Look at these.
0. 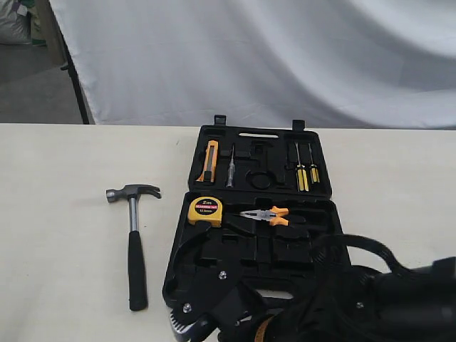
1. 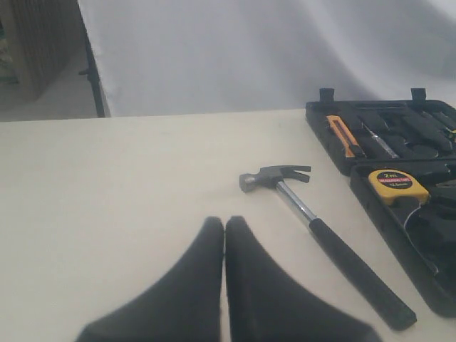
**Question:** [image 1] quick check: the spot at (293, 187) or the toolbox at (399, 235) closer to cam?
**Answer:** The toolbox at (399, 235)

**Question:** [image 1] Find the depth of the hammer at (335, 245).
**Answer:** Approximately 0.362 m

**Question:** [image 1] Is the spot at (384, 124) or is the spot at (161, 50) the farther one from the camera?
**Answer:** The spot at (161, 50)

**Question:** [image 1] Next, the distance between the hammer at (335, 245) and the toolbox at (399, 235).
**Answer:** Approximately 0.066 m

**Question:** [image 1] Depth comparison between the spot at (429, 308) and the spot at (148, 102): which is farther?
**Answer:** The spot at (148, 102)

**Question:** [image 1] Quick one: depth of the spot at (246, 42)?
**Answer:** Approximately 0.801 m

